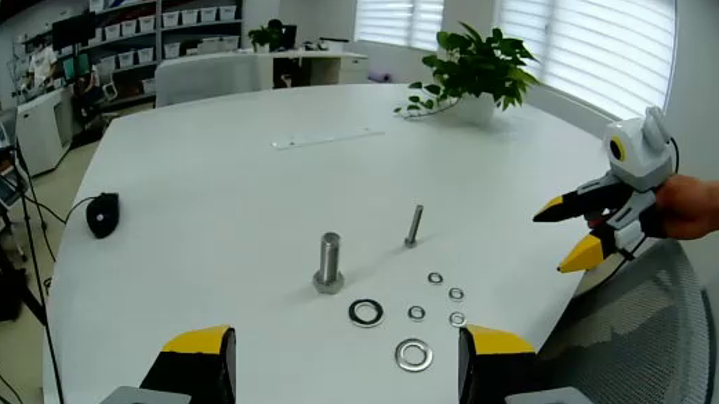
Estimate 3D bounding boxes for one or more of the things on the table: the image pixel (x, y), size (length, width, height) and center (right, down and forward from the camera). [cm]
1. large metal bolt: [327, 279], [3.0, 2.0, 6.7], [-3.2, 6.6, 29.3] cm

